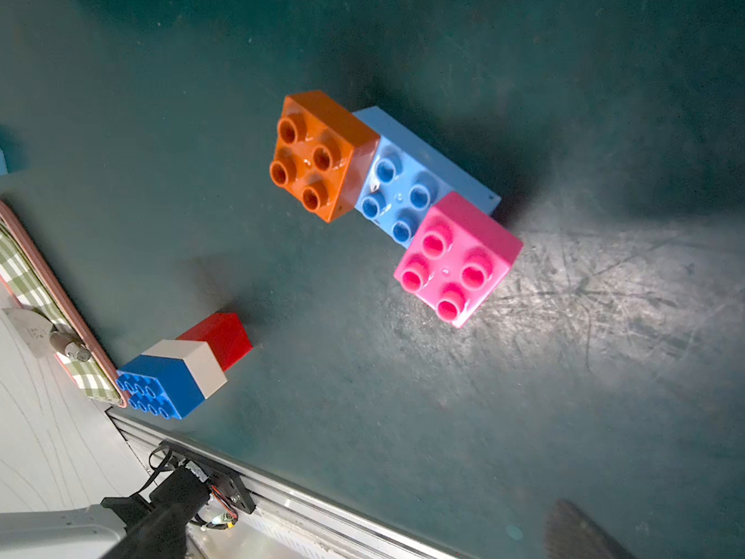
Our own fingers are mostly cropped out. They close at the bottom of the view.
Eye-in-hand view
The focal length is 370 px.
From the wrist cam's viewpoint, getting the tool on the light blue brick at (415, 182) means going up.
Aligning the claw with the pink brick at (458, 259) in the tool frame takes 35 mm to the right and 48 mm up.
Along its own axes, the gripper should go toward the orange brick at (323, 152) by 12 mm to the left and 78 mm up.
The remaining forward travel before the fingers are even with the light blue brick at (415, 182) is 87 mm.
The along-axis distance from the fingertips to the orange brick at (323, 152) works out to 83 mm.
